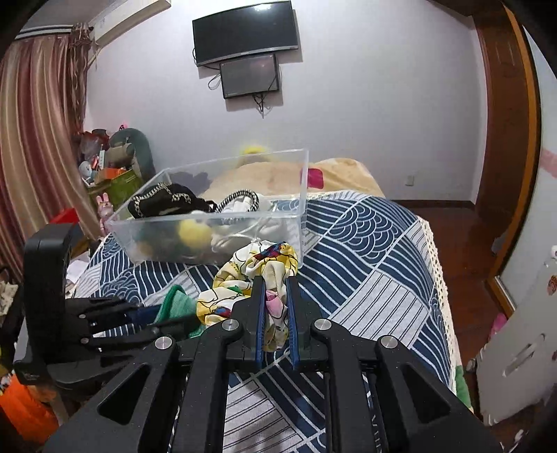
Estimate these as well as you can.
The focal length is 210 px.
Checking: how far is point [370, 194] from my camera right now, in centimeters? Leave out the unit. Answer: 70.6
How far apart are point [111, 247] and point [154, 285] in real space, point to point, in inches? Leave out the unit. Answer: 6.9
